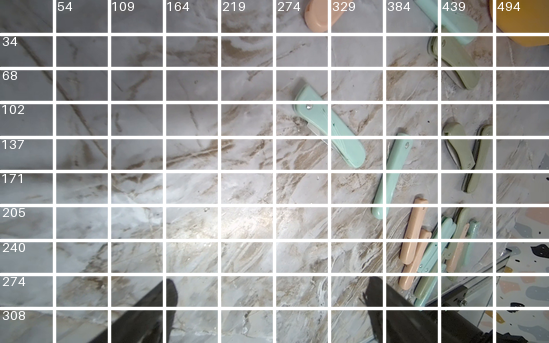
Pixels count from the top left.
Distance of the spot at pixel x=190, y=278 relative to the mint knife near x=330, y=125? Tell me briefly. Just about 0.176 meters.
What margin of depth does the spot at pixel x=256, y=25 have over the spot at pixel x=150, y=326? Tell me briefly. Looks like 0.060 meters.
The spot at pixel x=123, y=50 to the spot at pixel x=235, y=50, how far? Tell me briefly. roughly 0.066 meters
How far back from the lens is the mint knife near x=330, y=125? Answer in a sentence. The depth is 0.170 meters.
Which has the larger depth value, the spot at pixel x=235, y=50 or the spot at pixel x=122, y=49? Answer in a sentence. I'd go with the spot at pixel x=235, y=50.
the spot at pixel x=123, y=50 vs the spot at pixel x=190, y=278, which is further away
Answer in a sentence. The spot at pixel x=190, y=278, it's more distant.
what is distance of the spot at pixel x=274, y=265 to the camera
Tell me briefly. About 0.203 meters from the camera.
